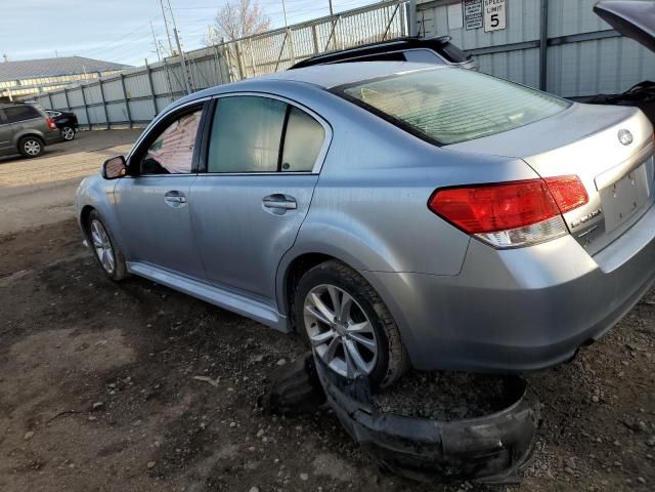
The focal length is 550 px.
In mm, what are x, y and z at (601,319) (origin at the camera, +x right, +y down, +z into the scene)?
(1049, 280, 2098)

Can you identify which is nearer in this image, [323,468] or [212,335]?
[323,468]

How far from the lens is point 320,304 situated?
8.70 feet

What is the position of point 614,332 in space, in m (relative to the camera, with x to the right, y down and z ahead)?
(1.61, 0.49, 3.08)

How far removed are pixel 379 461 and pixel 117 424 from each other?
1.48 metres

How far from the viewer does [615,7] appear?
3.09 meters

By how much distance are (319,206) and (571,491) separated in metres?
1.52

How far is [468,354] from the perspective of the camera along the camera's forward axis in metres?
2.15

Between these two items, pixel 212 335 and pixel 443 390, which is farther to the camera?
pixel 212 335

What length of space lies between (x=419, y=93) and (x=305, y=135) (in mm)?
613

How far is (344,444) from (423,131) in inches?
56.1

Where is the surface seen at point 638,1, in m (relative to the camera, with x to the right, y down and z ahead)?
(1.80, -1.41, 3.17)

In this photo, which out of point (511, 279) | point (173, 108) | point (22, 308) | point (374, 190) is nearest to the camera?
point (511, 279)

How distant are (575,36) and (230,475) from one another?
9.16 metres

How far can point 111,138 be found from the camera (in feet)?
75.3

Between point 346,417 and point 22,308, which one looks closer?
point 346,417

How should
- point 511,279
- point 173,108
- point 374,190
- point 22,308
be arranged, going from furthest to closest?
point 22,308 > point 173,108 > point 374,190 > point 511,279

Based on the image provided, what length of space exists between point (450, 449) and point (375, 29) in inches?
469

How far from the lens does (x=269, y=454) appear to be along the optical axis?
8.10 feet

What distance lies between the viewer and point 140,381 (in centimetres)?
324

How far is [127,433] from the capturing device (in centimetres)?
276

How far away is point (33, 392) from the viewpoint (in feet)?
10.8

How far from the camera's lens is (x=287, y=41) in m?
15.5
